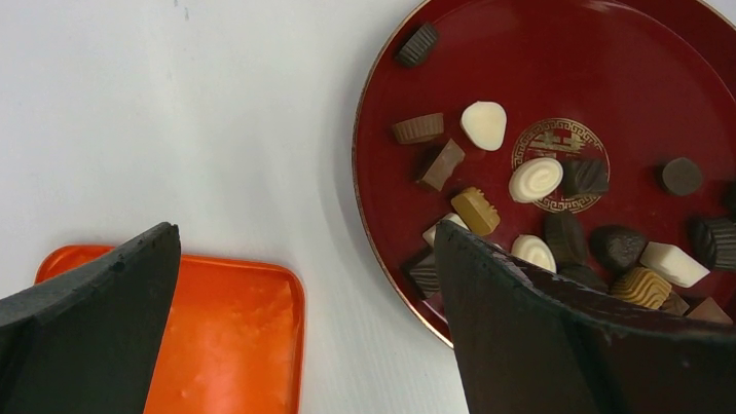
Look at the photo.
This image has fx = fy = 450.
<question>quick one: in the image, would the gold emblem seen at (559, 139) go down or up to get to the orange lid seen at (226, 375)?</question>
<answer>down</answer>
<question>Hey, the gripper's getting a bit close to the red plate seen at (581, 43) — which way should it scoot sideways to back off?</question>
<answer>left</answer>
<question>In this photo, is the gripper on the left or the right side of the gold emblem seen at (559, 139)?</question>
<answer>left</answer>
<question>Would the gripper fingertips be able to reach the chocolate seen at (617, 243) by moving at most 12 cm in a straight line?</question>
<answer>no</answer>
<question>What is the camera-frame offset (left/right, up/down, forward/back) of the red plate seen at (581, 43) relative to the orange lid seen at (226, 375)?</question>
<answer>right 26.0 cm, up 23.2 cm and forward 3.9 cm</answer>
